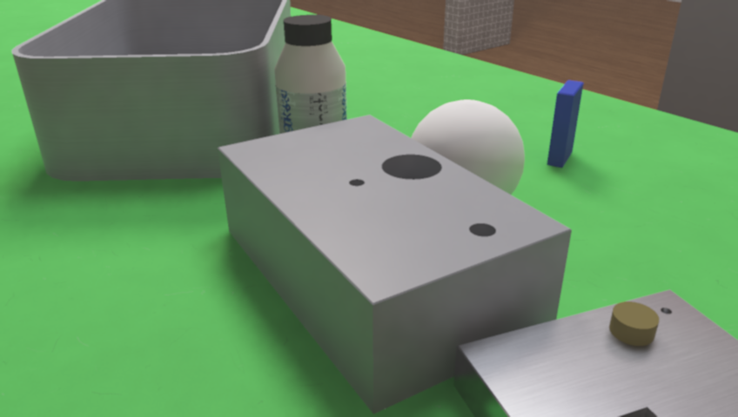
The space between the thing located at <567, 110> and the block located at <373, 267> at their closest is 12 centimetres.
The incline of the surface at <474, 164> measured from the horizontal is 73°.
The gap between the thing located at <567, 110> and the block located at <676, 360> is 17 centimetres.
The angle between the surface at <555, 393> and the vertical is 90°.
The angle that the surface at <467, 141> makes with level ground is 50°.
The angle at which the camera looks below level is 29°.
